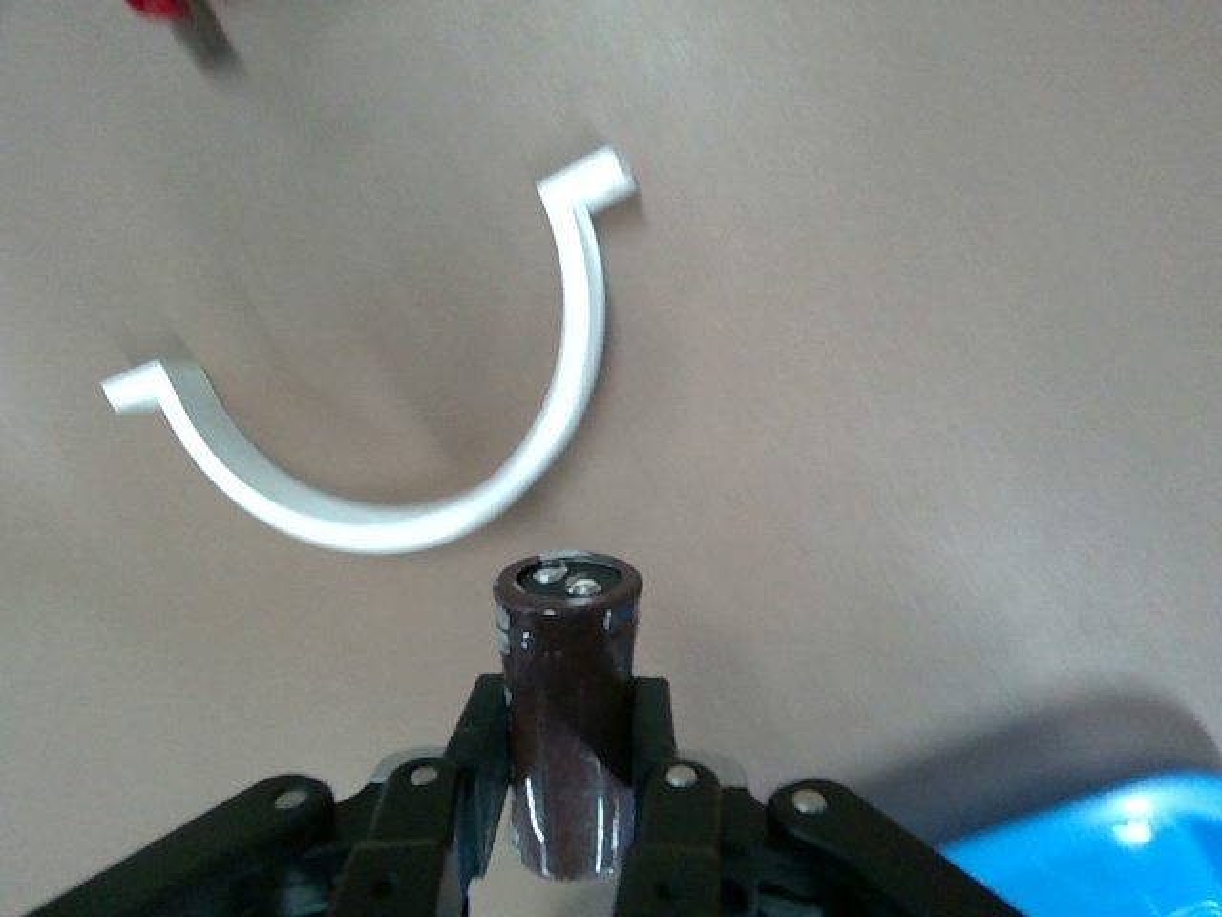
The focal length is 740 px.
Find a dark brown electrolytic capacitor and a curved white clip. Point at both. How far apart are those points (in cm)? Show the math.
Dark brown electrolytic capacitor: pixel (566, 606), depth ≈ 14.1 cm
Curved white clip: pixel (596, 182), depth ≈ 21.9 cm
Gap across the image ≈ 11.1 cm
Depth gap = 21.9 - 14.1 = 7.8 cm
Distance = sqrt(gap across the image^2 + depth gap^2) = sqrt(11.1^2 + 7.8^2) = 13.6 cm
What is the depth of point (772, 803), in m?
0.111
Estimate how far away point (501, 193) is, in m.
0.249
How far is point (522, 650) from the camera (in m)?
0.143
